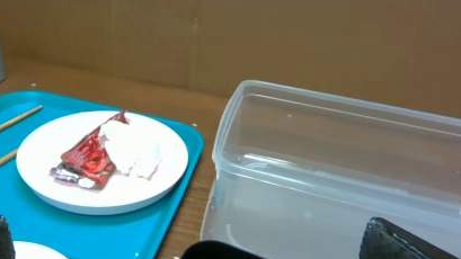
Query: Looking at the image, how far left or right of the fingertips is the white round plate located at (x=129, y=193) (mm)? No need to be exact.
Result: left by 58 millimeters
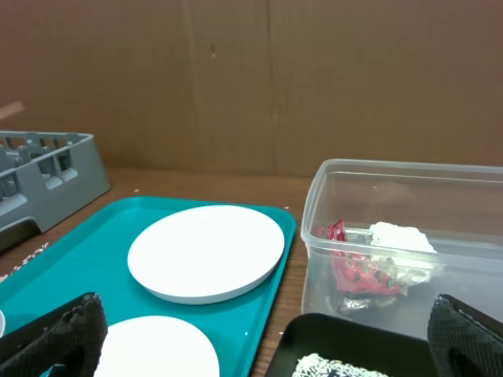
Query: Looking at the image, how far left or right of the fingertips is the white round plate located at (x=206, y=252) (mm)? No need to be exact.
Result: left by 74 millimeters
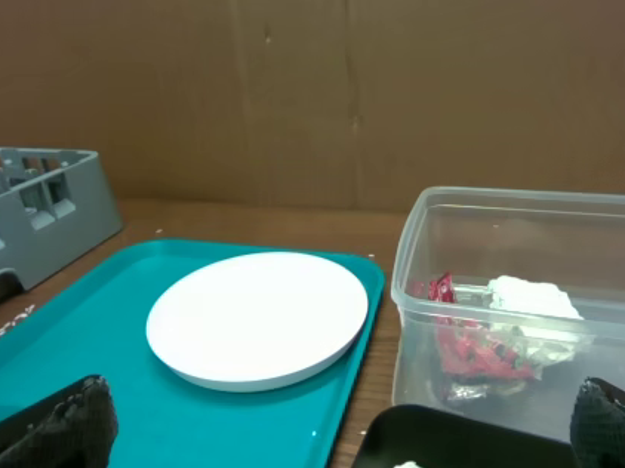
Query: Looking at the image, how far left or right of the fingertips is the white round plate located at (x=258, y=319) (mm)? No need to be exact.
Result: left by 74 millimeters
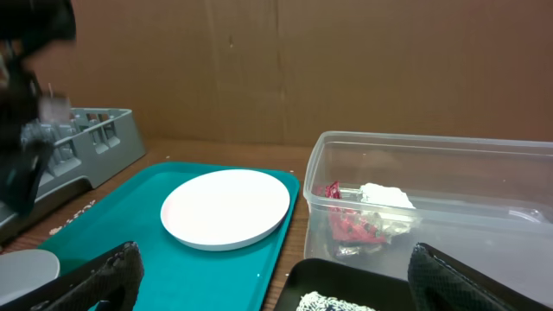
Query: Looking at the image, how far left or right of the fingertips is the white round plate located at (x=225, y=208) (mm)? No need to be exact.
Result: left by 74 millimeters
